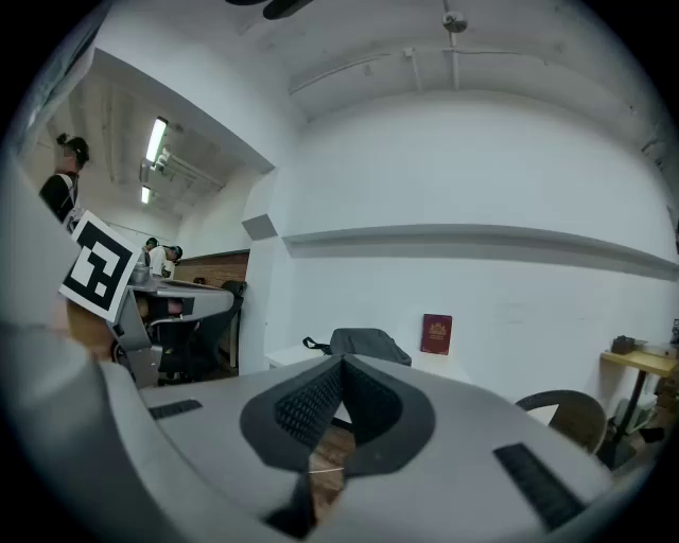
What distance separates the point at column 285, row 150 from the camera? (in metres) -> approximately 1.385 m
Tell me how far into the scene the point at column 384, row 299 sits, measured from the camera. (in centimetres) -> approximately 104.5 cm
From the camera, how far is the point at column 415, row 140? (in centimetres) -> approximately 94.1 cm
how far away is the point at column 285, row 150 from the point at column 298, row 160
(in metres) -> approximately 0.177 m
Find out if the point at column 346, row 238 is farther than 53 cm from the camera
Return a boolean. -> true
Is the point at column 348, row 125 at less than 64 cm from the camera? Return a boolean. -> false
